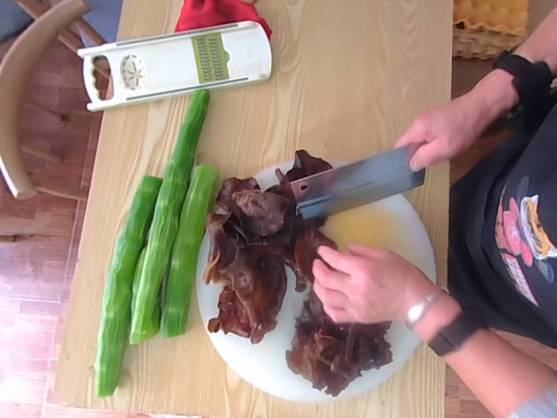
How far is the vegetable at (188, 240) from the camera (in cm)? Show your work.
Edges: (207, 164), (168, 338)
Real span ≈ 27.7 cm
Span in the image = sqrt((207 - 168)^2 + (338 - 164)^2) = 178 px
Focal length ≈ 320 px
Distance from the camera = focal length * real span / span in the image = 320 * 27.7 / 178 = 49.8 cm
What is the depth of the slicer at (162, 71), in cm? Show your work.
Edges: (83, 79), (270, 45)
Real span ≈ 32.7 cm
Span in the image = sqrt((270 - 83)^2 + (79 - 45)^2) = 190 px
Distance from the camera = focal length * real span / span in the image = 320 * 32.7 / 190 = 55.1 cm
